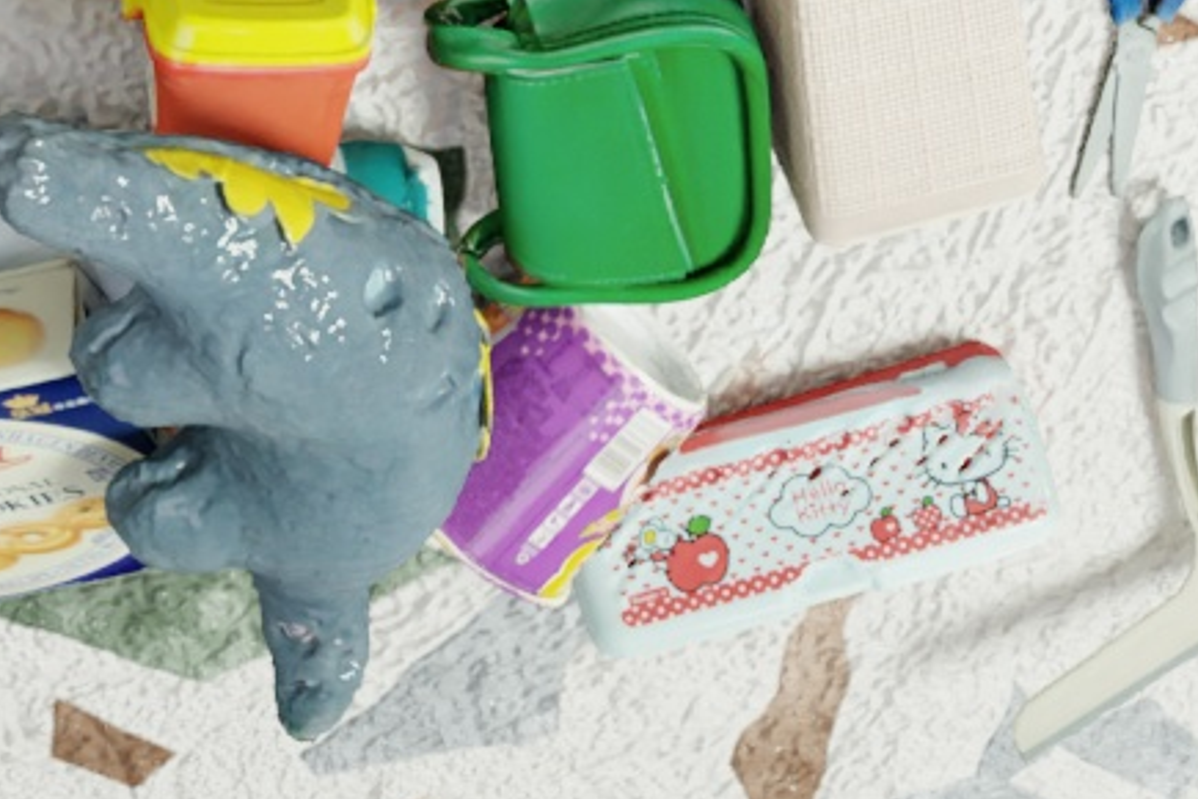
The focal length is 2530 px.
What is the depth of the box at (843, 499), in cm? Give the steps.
Edge pixels: (575, 582), (1041, 437)
Actual size ≈ 20.1 cm
Apparent size = √((1041 - 575)² + (582 - 437)²) = 488 px
Depth = focal length × actual size / apparent size = 2530 × 20.1 / 488 = 104.2 cm
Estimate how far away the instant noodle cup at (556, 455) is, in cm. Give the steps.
Edge pixels: (642, 320), (459, 557)
Actual size ≈ 11.5 cm
Apparent size = √((642 - 459)² + (557 - 320)²) = 299 px
Depth = focal length × actual size / apparent size = 2530 × 11.5 / 299 = 97.3 cm
